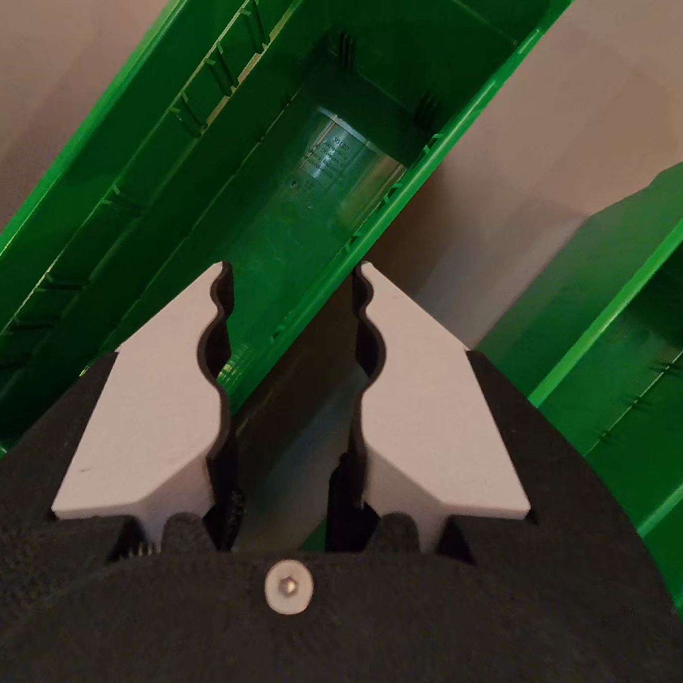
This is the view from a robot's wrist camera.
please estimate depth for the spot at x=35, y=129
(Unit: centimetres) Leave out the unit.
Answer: 22.0
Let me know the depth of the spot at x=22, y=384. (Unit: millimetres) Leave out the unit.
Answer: 187
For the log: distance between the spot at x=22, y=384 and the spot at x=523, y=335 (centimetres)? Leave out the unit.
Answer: 23.5
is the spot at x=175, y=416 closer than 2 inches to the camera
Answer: Nope.
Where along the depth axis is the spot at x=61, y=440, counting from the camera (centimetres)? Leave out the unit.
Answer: 6.8
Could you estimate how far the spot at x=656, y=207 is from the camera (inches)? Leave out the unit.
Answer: 6.1
